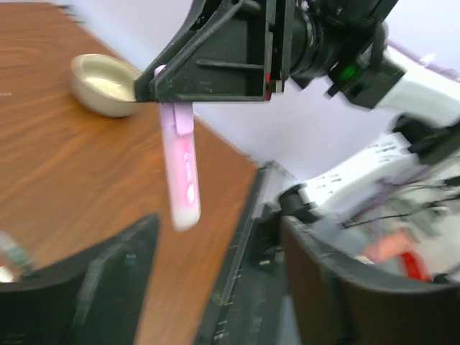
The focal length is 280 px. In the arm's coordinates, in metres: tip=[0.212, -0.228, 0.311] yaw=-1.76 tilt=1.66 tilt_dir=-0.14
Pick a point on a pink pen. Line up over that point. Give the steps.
Pink pen: pixel (176, 115)
Spot straight below the gripper: below the picture
Offset right in the picture ≈ -0.037 m
Offset up in the picture ≈ 0.071 m
Picture right, in the arm's axes = (cos(yaw), sin(yaw)) = (cos(-1.76), sin(-1.76)) = (-0.188, -0.982)
Picture up, in the arm's axes = (-sin(yaw), cos(yaw)) = (0.982, -0.188)
Move = offset right × picture right + offset up × picture up = -0.037 × (-0.188, -0.982) + 0.071 × (0.982, -0.188) = (0.077, 0.023) m
Target = tip + move = (0.212, -0.228) + (0.077, 0.023) = (0.289, -0.205) m
Length of the move = √(0.077² + 0.023²) = 0.080 m
Lined up before moving (within 0.02 m)? 0.080 ≥ 0.02, so no
